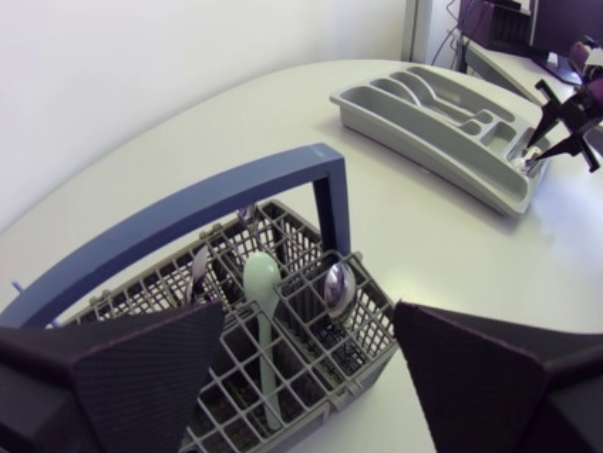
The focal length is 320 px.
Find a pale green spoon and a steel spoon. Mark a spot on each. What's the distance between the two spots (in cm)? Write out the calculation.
Pale green spoon: pixel (262, 278), depth ≈ 18.6 cm
Steel spoon: pixel (336, 287), depth ≈ 16.8 cm
Gap in the image plane ≈ 4.2 cm
Depth gap = 18.6 - 16.8 = 1.8 cm
Straight-line distance = √(gap in the image plane² + depth gap²) = √(4.2² + 1.8²) = 4.6 cm
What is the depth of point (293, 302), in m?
0.192
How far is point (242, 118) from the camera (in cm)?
58.5
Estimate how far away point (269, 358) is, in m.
0.174
